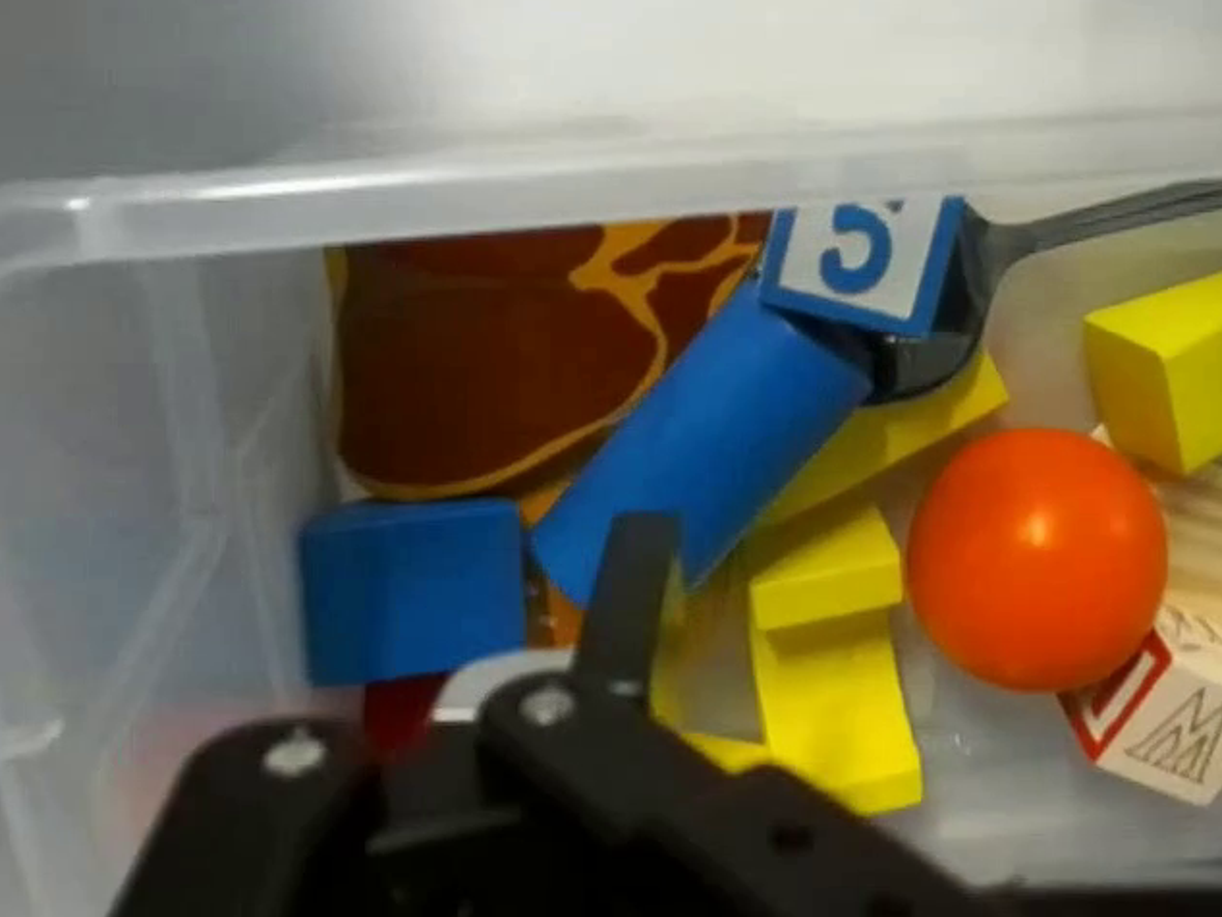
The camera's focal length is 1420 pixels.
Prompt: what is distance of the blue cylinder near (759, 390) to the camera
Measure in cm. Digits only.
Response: 23.2

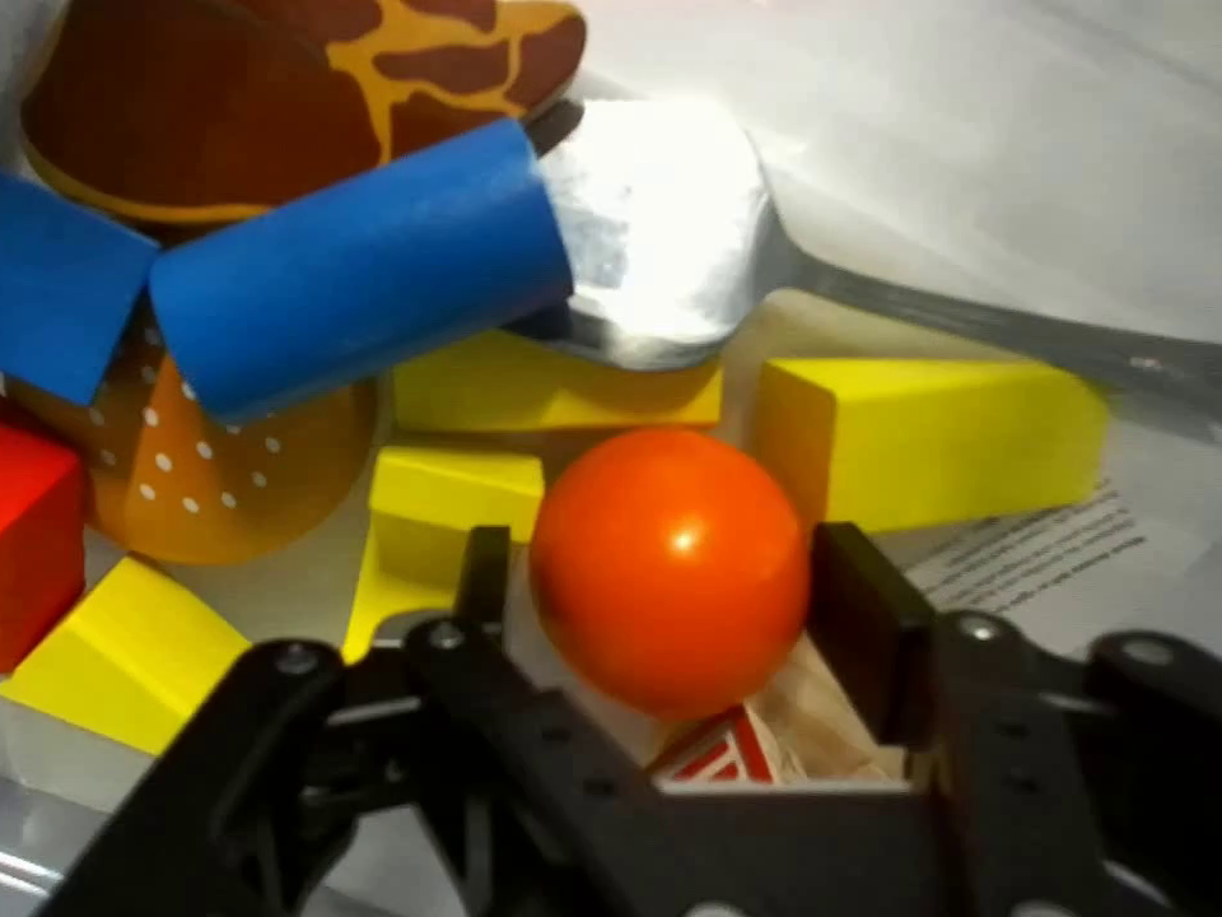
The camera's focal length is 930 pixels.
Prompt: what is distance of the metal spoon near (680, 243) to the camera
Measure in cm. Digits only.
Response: 15.5

